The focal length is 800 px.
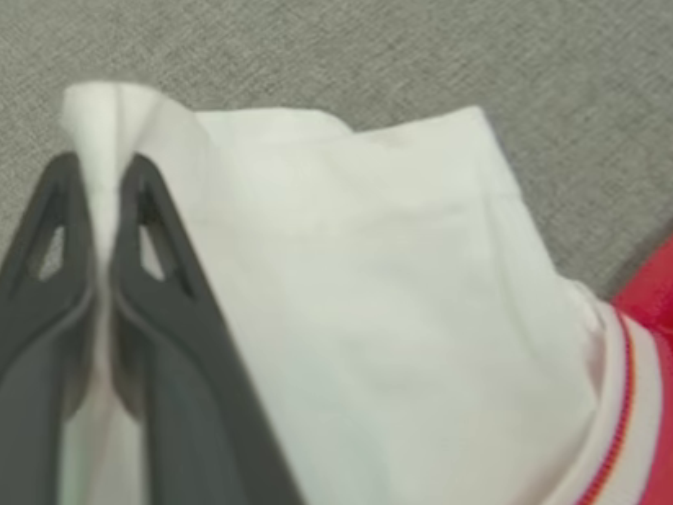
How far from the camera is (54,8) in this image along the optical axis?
0.206m

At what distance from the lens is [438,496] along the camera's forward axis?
169mm

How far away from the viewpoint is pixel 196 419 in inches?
2.90

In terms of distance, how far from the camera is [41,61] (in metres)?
0.197

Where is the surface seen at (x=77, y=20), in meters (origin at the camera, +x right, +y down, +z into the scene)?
(-0.068, -0.063, 0.205)

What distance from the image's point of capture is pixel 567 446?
7.02 inches

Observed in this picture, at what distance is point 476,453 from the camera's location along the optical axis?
174mm

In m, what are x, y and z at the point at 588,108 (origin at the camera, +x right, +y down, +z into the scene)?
(0.058, -0.035, 0.215)

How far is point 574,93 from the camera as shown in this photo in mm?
216

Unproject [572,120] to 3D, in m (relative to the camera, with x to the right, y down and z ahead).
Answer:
(0.054, -0.032, 0.213)

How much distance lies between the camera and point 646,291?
194mm

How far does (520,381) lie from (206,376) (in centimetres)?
11.3

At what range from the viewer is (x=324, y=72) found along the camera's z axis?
0.206 metres
